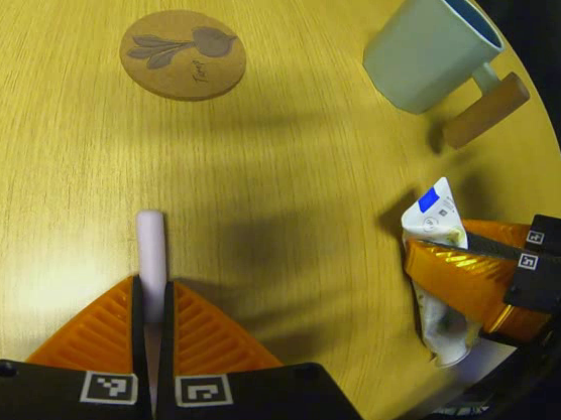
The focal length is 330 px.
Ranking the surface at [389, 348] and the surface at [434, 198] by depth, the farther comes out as the surface at [389, 348].
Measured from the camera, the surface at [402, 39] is 19.5 cm away.
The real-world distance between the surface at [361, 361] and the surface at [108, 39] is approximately 29.3 cm.
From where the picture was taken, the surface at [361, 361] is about 18.9 cm away.
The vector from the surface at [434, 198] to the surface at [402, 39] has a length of 12.7 cm.
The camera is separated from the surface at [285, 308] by 17.3 cm.
